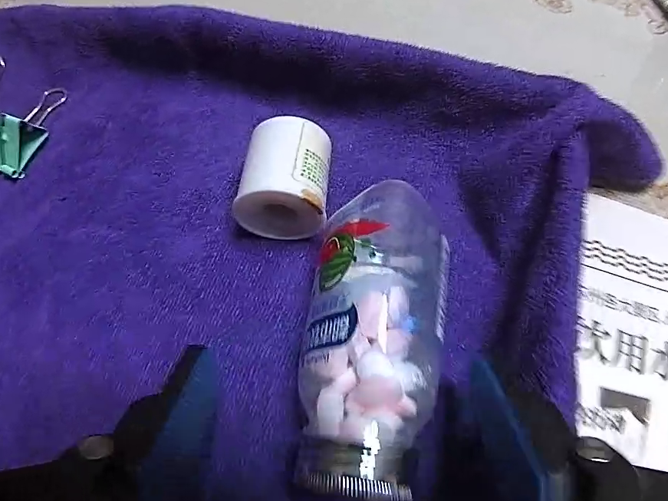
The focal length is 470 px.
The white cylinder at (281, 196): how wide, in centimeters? around 2.7 centimeters
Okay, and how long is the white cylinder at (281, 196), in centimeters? around 4.0 centimeters
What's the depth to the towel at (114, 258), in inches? around 6.1 inches
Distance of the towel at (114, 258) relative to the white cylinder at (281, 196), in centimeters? around 6.8 centimeters
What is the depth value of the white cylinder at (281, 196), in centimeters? around 14.0 centimeters
